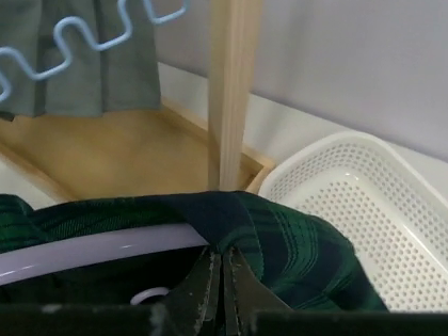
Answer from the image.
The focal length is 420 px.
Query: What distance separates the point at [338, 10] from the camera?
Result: 59.1 centimeters
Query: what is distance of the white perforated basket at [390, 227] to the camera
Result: 63.6 centimeters
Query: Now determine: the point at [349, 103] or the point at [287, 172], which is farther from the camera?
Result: The point at [349, 103]
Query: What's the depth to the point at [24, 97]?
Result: 45.8 centimeters
